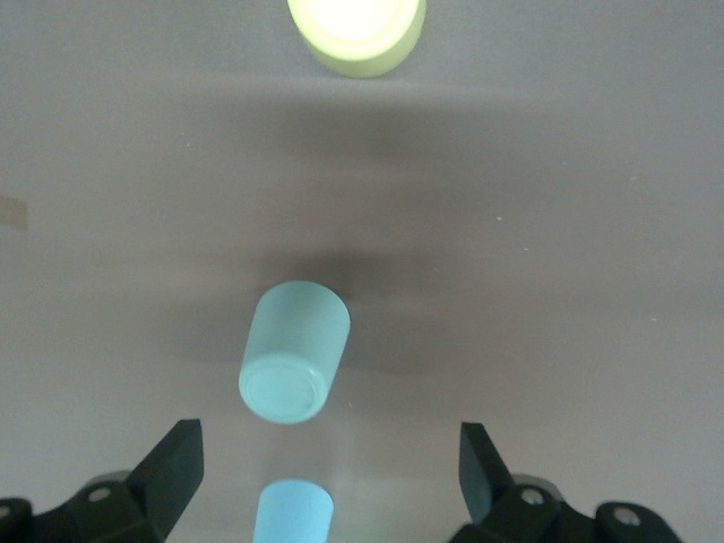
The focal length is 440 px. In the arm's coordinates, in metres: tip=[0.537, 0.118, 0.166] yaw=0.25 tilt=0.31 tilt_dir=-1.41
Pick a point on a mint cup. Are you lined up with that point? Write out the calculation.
Mint cup: pixel (292, 354)
Going straight down, the gripper lands at: (354, 259)
Gap right in the picture ≈ -0.035 m
Gap up in the picture ≈ -0.031 m
Picture right, in the arm's axes = (cos(yaw), sin(yaw)) = (cos(0.25), sin(0.25)) = (0.969, 0.247)
Picture up, in the arm's axes = (-sin(yaw), cos(yaw)) = (-0.247, 0.969)
Move = gap right × picture right + gap up × picture up = -0.035 × (0.969, 0.247) + (-0.031) × (-0.247, 0.969) = (-0.026, -0.039) m
Target = tip + move = (0.537, 0.118) + (-0.026, -0.039) = (0.511, 0.079) m
Length of the move = √((-0.026)² + (-0.039)²) = 0.047 m
Lined up (within 0.02 m)? 0.047 ≥ 0.02, so no
